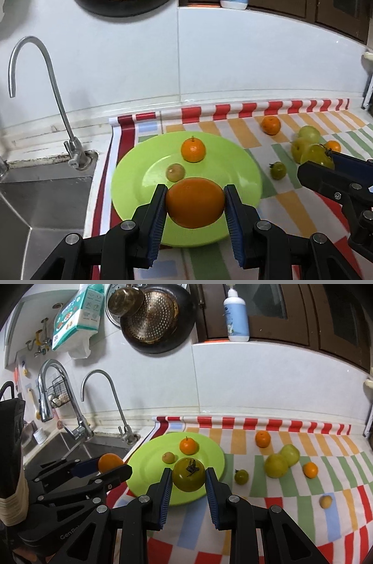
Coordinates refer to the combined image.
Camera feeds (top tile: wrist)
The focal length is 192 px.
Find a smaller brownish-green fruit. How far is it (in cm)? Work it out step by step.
Position in the image: (174, 172)
Edges: (166, 177), (184, 168)
Size in pixels = √((184 - 166)² + (177 - 168)²) = 20 px
Actual size ≈ 2.9 cm
Depth = focal length · actual size / size in pixels = 192 · 2.9 / 20 = 27.8 cm
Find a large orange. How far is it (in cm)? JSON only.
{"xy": [195, 202], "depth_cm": 10.0}
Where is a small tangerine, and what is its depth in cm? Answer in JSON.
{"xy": [193, 150], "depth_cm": 30.1}
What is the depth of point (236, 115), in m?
0.439
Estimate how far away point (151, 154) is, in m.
0.321
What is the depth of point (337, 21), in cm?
40.5
